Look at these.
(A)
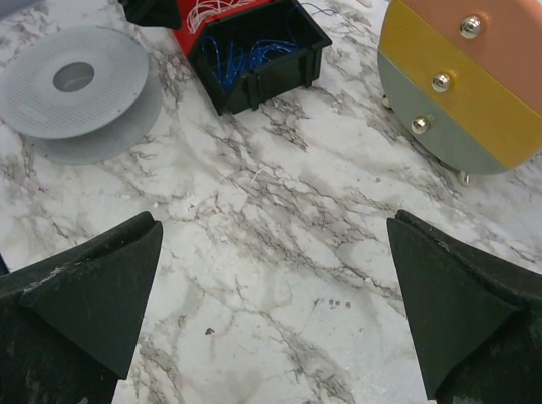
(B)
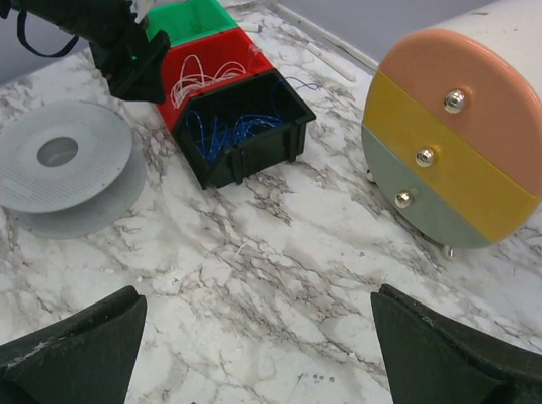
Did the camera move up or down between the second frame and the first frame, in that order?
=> down
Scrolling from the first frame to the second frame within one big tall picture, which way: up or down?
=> up
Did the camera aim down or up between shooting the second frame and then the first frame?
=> down
